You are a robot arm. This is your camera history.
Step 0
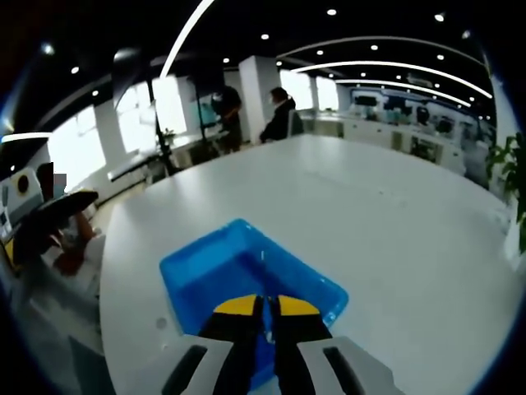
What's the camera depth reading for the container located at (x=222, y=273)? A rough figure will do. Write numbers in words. twenty-two centimetres
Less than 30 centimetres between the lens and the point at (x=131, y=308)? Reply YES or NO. YES
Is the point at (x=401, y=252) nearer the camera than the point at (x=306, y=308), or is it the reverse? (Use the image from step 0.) the point at (x=306, y=308)
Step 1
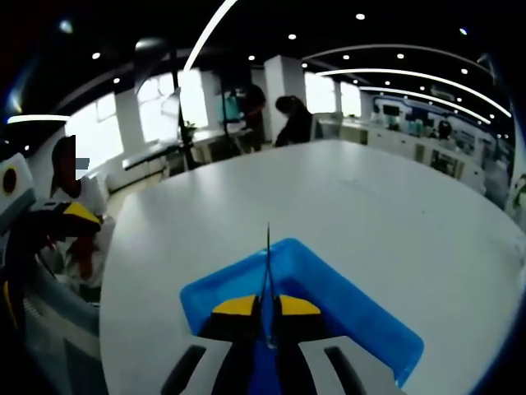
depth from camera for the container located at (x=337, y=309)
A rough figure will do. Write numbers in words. thirteen centimetres
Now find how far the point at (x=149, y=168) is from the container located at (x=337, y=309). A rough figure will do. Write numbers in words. four hundred twelve centimetres
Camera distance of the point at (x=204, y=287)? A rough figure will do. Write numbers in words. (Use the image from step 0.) twenty centimetres
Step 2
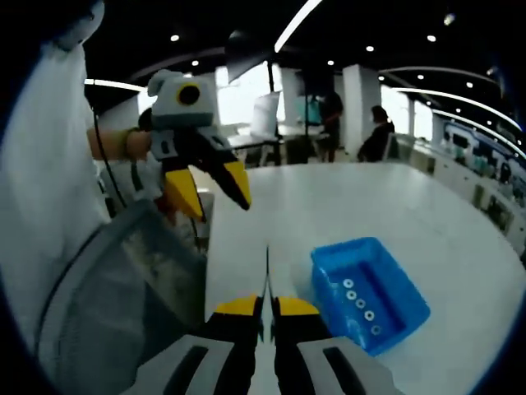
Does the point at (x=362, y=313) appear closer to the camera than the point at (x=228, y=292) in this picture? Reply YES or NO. YES
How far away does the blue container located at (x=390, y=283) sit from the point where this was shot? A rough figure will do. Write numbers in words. twenty centimetres
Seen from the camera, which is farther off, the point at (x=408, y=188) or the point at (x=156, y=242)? the point at (x=408, y=188)
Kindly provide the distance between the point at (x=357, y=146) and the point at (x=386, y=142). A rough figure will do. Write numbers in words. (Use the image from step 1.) one hundred fifty-eight centimetres
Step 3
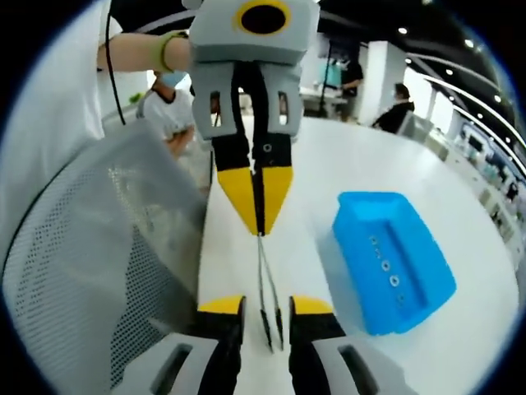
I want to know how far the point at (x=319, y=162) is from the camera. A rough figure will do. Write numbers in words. thirty-six centimetres
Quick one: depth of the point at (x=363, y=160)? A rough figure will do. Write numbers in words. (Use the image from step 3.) thirty-nine centimetres
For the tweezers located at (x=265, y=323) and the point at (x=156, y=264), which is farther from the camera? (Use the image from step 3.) the point at (x=156, y=264)
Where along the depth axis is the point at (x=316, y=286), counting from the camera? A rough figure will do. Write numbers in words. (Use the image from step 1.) fifteen centimetres
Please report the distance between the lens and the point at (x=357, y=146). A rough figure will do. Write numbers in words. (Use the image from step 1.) eighty-four centimetres
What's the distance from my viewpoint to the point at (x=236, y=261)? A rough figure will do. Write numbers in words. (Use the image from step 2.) thirty centimetres
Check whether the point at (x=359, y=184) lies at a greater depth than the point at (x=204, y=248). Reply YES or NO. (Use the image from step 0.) YES
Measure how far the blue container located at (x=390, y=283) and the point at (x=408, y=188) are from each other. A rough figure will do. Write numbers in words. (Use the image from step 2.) fifty-eight centimetres
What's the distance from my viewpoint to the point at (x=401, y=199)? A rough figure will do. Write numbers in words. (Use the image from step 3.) twenty centimetres
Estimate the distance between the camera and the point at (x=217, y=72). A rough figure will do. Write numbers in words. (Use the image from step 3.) nine centimetres
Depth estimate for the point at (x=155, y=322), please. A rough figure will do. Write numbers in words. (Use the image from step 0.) fifteen centimetres
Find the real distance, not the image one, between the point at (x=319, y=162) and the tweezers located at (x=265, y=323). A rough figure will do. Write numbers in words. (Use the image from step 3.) thirty-three centimetres
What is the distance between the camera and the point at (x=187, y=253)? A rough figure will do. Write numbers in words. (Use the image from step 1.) twenty-four centimetres
